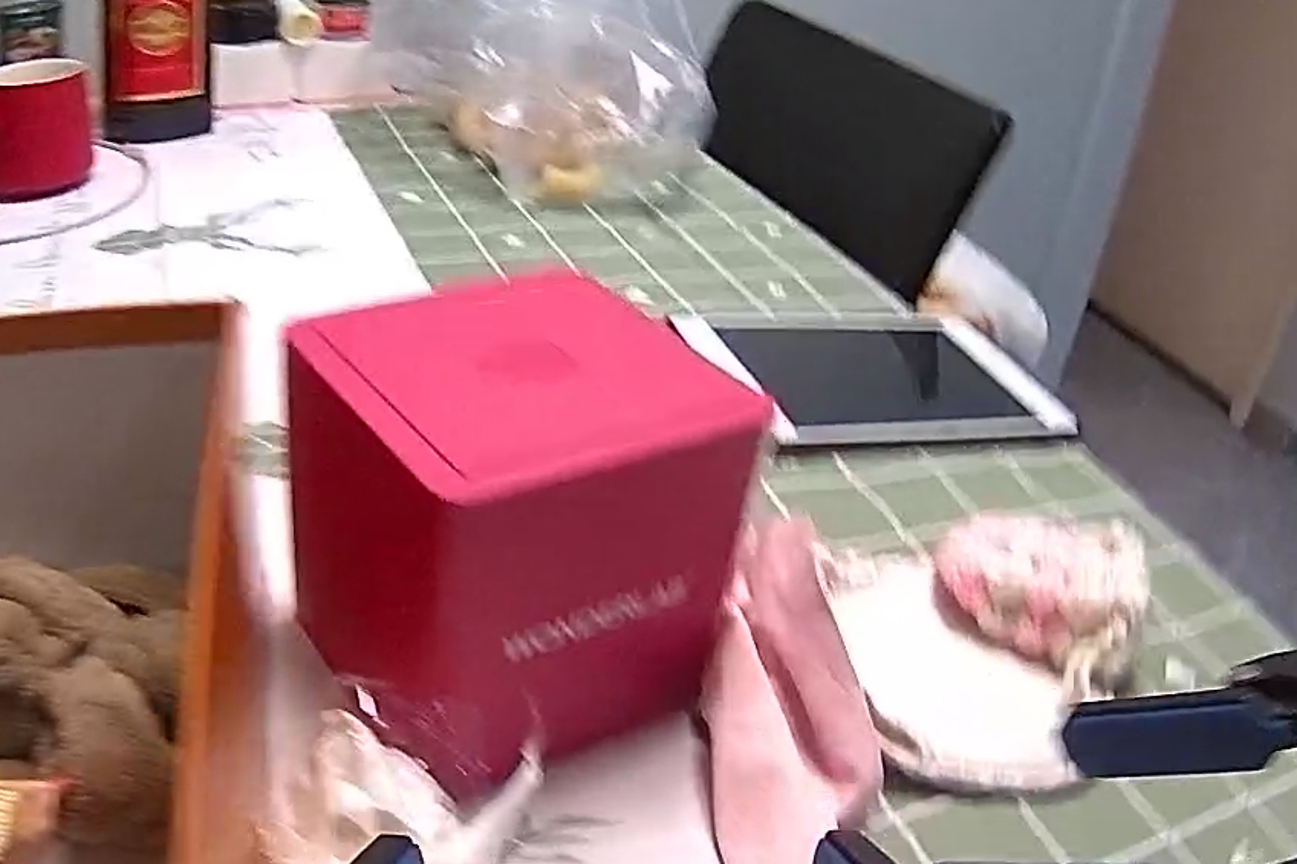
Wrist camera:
Looking at this photo, is the pink WONDERLAB box or the plastic bag at [542, 29] farther from where the picture was taken? Format: JSON Answer: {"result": "plastic bag"}
Determine whether the pink WONDERLAB box is wider than 27 cm. Format: JSON Answer: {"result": false}
how far is the pink WONDERLAB box at [517, 465] from the plastic bag at [542, 29] in real life
I need it in cm. Format: JSON Answer: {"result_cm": 57.1}
